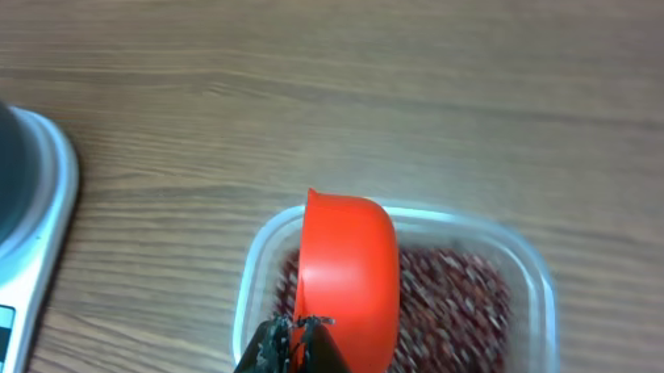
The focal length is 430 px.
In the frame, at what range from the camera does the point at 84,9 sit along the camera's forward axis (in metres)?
0.418

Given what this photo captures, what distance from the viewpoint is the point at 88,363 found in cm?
30.0

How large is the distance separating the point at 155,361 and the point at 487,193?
0.261 m

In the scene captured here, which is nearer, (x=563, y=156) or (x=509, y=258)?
(x=509, y=258)

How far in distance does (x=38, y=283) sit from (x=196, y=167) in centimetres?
14.6

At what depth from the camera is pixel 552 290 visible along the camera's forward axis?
0.685 ft

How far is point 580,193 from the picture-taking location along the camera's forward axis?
0.961 feet

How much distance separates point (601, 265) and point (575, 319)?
0.038 metres

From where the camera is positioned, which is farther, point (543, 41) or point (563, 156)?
point (543, 41)

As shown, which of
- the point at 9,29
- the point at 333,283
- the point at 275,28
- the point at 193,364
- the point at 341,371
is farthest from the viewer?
the point at 9,29

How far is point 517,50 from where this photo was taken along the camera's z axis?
0.334 meters

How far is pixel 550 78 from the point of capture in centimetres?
32.3

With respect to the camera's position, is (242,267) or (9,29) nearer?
(242,267)

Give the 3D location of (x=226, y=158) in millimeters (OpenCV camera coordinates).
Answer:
(-85, -23, 339)

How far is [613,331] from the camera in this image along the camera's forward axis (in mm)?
264

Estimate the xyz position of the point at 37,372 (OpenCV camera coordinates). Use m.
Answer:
(-0.221, 0.140, 0.303)

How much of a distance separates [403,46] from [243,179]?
16.7 centimetres

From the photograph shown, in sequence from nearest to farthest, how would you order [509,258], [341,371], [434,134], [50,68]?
[341,371] → [509,258] → [434,134] → [50,68]

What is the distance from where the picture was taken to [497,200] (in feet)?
0.979

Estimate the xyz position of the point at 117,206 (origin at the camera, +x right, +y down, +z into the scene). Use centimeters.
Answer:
(-17.6, 1.7, 33.8)

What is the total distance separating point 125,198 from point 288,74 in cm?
17.0

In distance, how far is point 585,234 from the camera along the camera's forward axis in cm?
28.4

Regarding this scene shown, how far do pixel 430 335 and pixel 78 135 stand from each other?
1.098 ft
